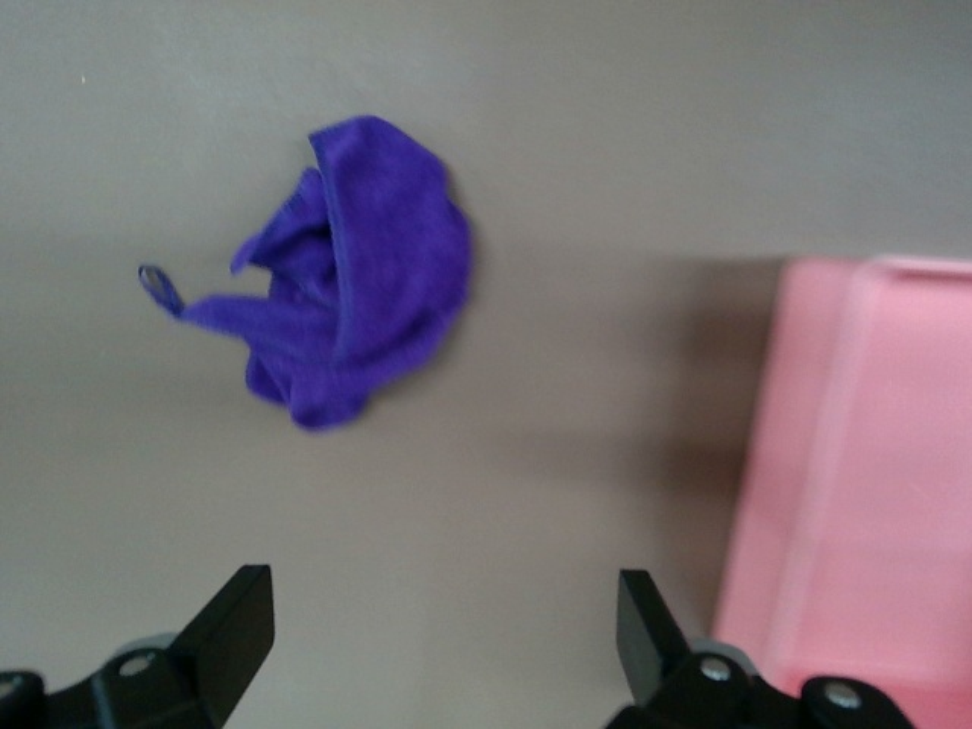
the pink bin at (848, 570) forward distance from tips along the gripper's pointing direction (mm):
231
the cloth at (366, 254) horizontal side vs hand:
left
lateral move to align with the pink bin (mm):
265 to the right
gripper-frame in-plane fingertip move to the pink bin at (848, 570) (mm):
265 to the right, 111 down
